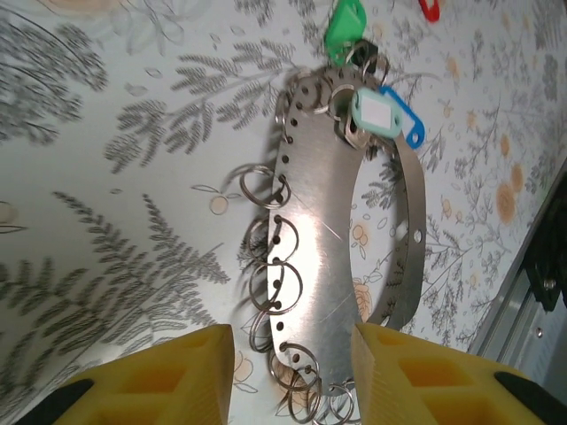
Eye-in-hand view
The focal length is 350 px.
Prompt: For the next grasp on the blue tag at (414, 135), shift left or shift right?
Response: right

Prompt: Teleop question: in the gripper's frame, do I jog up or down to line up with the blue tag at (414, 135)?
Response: up

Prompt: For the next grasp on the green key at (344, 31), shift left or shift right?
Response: right

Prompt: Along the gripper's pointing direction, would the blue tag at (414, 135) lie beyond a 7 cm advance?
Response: yes

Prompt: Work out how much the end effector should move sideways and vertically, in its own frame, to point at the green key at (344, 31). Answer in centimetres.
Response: right 3.1, up 8.0

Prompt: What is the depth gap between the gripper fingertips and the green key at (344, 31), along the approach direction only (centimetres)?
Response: 15.3

